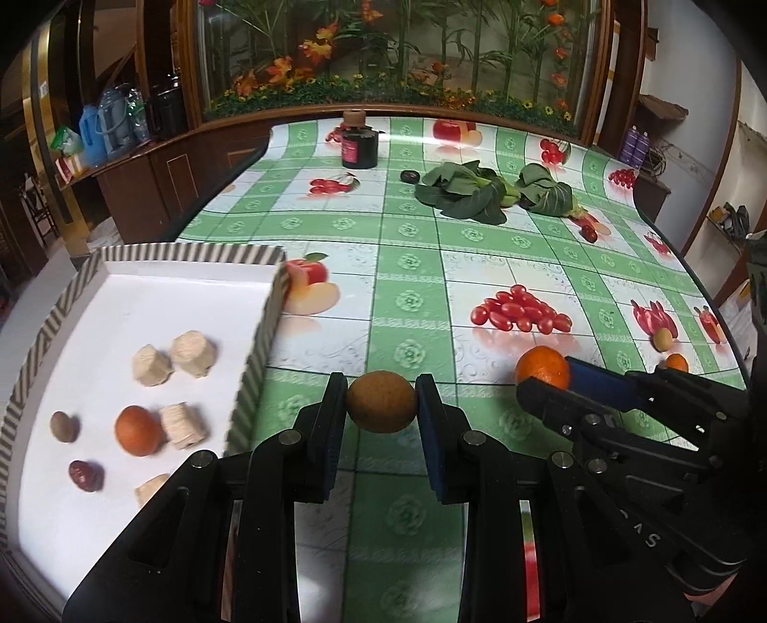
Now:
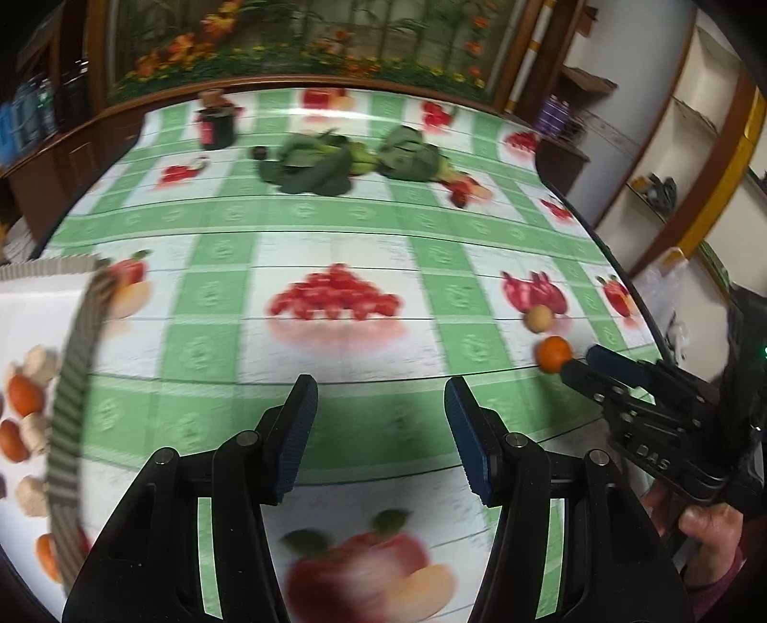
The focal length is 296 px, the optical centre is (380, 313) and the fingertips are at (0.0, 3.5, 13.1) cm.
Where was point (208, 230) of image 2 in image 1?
[386, 243]
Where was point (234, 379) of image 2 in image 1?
[454, 379]
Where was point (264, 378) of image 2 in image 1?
[480, 379]
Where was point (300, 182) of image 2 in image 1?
[462, 209]
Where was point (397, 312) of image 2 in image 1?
[569, 329]
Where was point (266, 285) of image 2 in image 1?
[462, 298]
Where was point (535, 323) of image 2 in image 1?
[660, 344]
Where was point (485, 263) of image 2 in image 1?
[618, 292]
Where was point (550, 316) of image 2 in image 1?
[671, 339]
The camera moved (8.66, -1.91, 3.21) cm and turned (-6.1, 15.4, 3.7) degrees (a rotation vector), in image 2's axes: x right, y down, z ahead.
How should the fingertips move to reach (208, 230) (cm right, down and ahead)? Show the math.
Match in image 1: (386, 243)
Lens distortion: too large to triangulate
Depth ≈ 23.3 cm
Right of the camera ≈ -15.9 cm
Down from the camera ≈ -7.6 cm
From the fingertips = (right, down, depth) - fingertips = (-15.9, -7.6, 23.3) - (0.0, 3.5, 13.1) = (-15.9, -11.1, 10.2) cm
Between the fingers? no
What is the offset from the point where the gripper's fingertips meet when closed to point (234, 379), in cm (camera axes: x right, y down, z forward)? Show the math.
Match in image 1: (454, 379)
Lens distortion: too large to triangulate
Depth ≈ 16.3 cm
Right of the camera ≈ -9.0 cm
Down from the camera ≈ 4.1 cm
From the fingertips = (right, down, depth) - fingertips = (-9.0, 4.1, 16.3) - (0.0, 3.5, 13.1) = (-9.0, 0.6, 3.2) cm
Between the fingers? no
